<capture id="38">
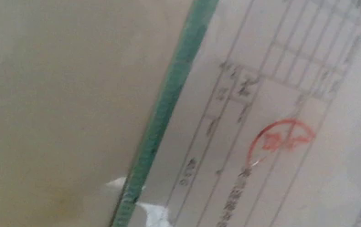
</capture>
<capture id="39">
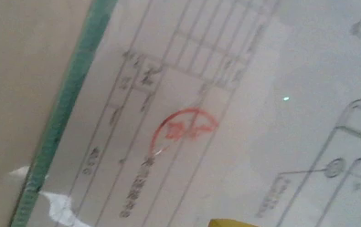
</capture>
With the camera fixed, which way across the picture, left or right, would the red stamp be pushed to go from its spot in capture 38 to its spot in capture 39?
left
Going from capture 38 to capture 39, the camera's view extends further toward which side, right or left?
right
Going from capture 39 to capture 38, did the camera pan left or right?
left
